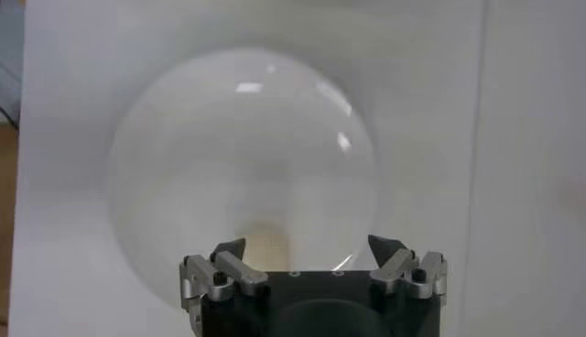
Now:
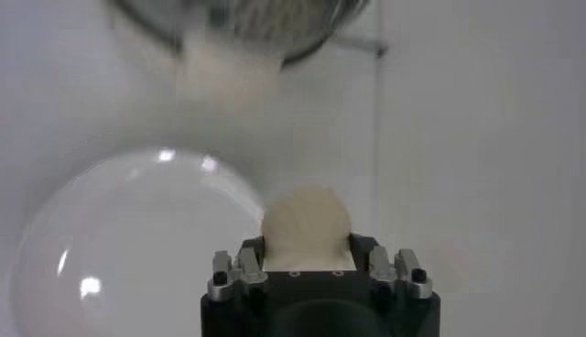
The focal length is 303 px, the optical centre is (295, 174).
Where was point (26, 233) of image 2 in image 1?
[117, 137]
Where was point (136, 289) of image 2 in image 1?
[223, 213]
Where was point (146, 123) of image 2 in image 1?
[236, 29]
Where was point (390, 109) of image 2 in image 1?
[497, 37]
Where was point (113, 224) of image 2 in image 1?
[202, 138]
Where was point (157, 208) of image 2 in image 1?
[246, 125]
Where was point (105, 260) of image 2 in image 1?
[193, 177]
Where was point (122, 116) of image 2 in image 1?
[211, 20]
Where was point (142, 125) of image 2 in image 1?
[232, 31]
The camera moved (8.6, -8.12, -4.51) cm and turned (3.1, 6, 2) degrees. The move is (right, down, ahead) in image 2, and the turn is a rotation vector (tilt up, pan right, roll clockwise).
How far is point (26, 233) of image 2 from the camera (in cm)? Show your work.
In image 1: (117, 137)
Lens distortion: small
Without the rotation = (117, 137) rotated by (-3.1, -6, -2) degrees = (71, 159)
Shift in y = 159 − 233 = -74 px
Pixels from centre = 159 − 174 = -15 px
Depth = (focal length × move down − pixels from centre × move ahead) ÷ shift = (303 × (-8.12) − (-15) × (-4.51)) ÷ (-74) = (-2460.36 − 67.65) ÷ (-74) = -2528.01 ÷ (-74) = 34.2 cm
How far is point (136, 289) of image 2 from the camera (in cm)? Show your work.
In image 1: (223, 213)
Lens distortion: small
Without the rotation = (223, 213) rotated by (-3.1, -6, -2) degrees = (189, 234)
Shift in y = 234 − 289 = -55 px
Pixels from centre = 234 − 174 = 60 px
Depth = (focal length × move down − pixels from centre × move ahead) ÷ shift = (303 × (-8.12) − 60 × (-4.51)) ÷ (-55) = (-2460.36 − (-270.6)) ÷ (-55) = -2189.76 ÷ (-55) = 39.8 cm
